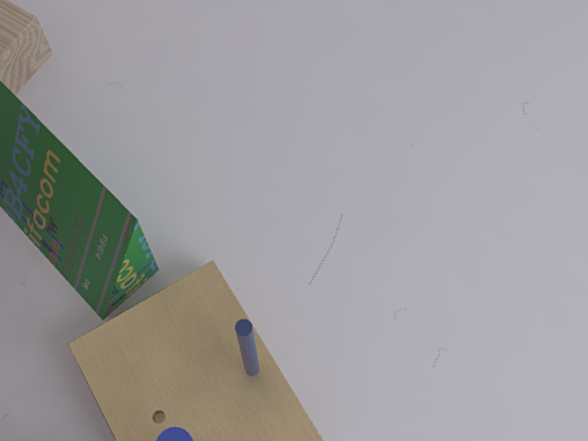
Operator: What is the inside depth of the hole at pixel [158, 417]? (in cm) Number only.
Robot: 0.5
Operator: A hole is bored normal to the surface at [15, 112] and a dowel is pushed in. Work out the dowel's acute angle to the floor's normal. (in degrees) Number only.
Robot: 61
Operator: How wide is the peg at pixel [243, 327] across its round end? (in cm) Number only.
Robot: 0.6
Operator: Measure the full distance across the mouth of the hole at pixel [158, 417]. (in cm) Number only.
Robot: 0.5
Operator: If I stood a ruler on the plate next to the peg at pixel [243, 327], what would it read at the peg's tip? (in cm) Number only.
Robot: 5.6
